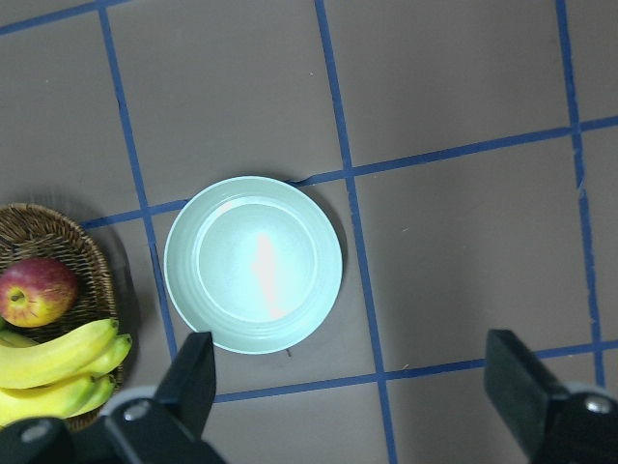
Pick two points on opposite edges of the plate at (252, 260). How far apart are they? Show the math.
True size: about 19.7 cm
Edge pixels: (178, 215), (327, 313)
Size in the image = sqrt((327 - 178)^2 + (313 - 215)^2) = 178 px
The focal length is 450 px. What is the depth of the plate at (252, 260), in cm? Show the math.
Depth = focal length * true size / size in the image = 450 * 19.7 / 178 = 49.8 cm
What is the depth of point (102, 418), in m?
0.098
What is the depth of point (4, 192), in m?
0.527
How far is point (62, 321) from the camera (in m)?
0.523
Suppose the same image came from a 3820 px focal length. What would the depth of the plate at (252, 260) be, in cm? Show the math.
Depth = focal length * true size / size in the image = 3820 * 19.7 / 178 = 422.8 cm
